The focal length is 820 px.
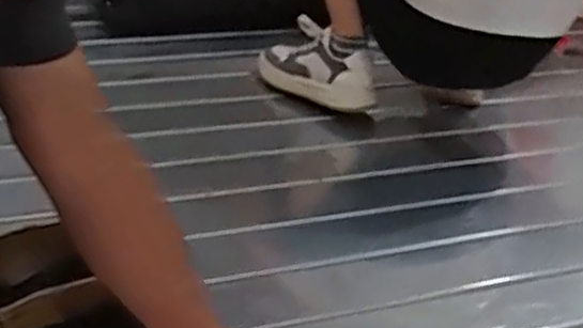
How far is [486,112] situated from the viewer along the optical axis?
177.2cm

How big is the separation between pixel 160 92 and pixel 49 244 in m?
0.69

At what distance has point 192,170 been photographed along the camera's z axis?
4.537ft

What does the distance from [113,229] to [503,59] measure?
31.94 inches

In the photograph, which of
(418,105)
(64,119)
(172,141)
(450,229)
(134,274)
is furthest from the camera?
(418,105)

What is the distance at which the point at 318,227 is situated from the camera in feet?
4.14

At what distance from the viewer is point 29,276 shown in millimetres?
993

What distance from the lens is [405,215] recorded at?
1287 millimetres

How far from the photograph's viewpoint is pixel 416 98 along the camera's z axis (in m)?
1.61

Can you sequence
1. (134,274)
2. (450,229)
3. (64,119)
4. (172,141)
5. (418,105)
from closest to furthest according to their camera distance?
(64,119) < (134,274) < (450,229) < (172,141) < (418,105)

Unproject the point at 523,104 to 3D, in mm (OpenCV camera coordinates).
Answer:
(509, -131, 1795)

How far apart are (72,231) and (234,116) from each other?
1.737ft

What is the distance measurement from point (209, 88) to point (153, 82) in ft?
0.37

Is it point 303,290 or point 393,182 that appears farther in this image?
point 393,182

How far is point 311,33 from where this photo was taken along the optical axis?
160.4 centimetres

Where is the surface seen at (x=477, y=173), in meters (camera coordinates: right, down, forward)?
(0.322, 0.017, 1.410)

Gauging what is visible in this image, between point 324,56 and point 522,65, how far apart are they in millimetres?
369

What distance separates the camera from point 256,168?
4.744 ft

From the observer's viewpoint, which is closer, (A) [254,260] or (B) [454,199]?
(A) [254,260]

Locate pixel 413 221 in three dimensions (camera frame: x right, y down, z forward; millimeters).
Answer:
(192, 91, 1280)

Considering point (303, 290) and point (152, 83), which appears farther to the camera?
point (152, 83)

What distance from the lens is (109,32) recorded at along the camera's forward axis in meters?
1.78

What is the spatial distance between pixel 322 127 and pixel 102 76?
48.0 centimetres
